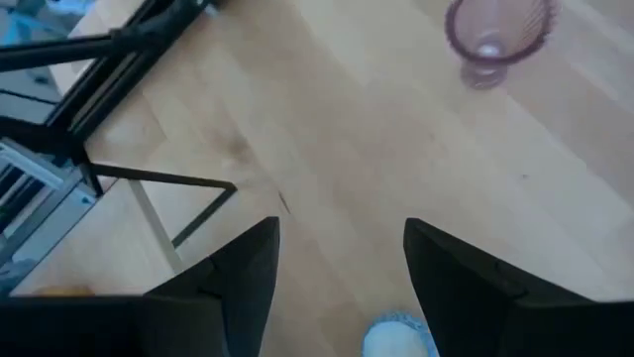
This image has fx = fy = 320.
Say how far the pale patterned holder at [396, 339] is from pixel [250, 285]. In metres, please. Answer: around 0.245 metres
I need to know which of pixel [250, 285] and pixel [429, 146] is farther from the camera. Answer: pixel [429, 146]
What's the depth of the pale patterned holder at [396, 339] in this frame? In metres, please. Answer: around 0.272 metres
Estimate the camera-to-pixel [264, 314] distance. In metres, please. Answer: around 0.087 metres
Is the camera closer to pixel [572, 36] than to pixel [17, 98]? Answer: yes
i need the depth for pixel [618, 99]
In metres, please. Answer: around 0.258 metres
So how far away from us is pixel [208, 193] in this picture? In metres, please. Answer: around 0.402 metres
